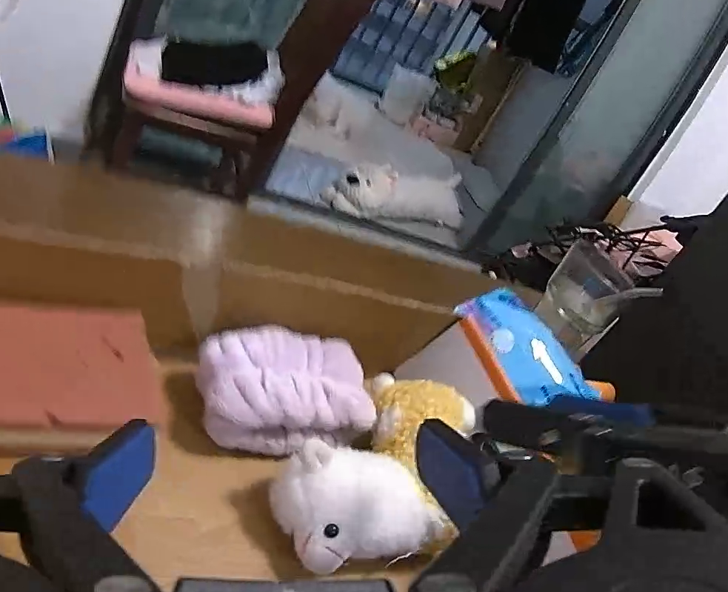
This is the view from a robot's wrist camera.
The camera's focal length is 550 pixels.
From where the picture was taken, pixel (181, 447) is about 0.27 metres away.
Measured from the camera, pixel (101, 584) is 0.06 metres away.
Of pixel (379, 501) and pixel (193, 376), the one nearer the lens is pixel (379, 501).
